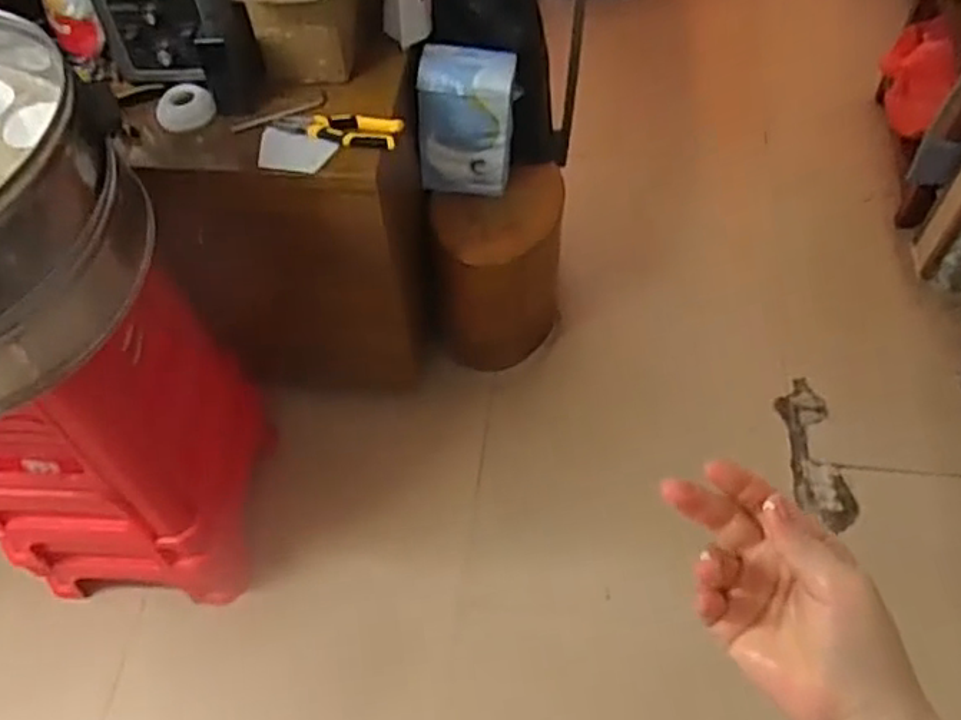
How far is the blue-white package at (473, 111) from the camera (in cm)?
144.1
